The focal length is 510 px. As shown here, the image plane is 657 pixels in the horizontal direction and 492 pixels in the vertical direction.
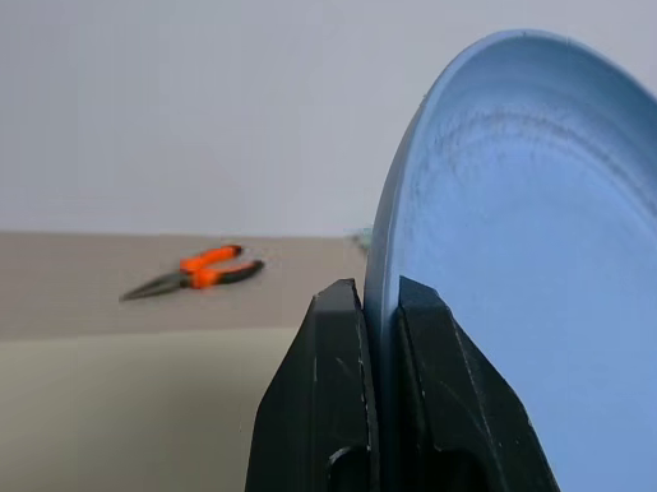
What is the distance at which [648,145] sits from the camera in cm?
19.1

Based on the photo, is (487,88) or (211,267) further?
(211,267)

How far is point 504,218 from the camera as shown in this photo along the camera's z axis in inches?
5.96

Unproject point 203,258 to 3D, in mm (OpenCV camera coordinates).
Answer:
(-134, 13, 540)

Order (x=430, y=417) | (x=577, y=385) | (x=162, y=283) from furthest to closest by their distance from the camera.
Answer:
1. (x=162, y=283)
2. (x=577, y=385)
3. (x=430, y=417)

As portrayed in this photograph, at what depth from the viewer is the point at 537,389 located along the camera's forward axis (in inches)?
5.32

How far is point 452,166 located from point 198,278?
16.09 inches

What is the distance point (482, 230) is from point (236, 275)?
16.27 inches

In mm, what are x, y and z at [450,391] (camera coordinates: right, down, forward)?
(16, 19, 66)

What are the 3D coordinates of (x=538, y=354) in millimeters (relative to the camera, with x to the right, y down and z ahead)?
(59, 31, 141)

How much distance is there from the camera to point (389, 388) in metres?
0.07

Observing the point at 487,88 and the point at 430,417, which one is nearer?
the point at 430,417

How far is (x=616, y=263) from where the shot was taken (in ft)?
0.59

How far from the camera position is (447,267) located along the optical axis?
0.422 ft

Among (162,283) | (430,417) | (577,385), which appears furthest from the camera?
(162,283)

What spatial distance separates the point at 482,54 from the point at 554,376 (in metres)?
0.09

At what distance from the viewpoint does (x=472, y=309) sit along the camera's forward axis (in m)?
0.13

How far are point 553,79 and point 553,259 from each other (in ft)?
0.20

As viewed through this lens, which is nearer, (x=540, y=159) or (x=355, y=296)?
(x=355, y=296)

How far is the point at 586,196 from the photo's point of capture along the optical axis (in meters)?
0.18

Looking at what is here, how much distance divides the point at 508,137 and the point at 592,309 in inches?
2.49

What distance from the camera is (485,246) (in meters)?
0.14

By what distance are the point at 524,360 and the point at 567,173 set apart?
0.243 feet
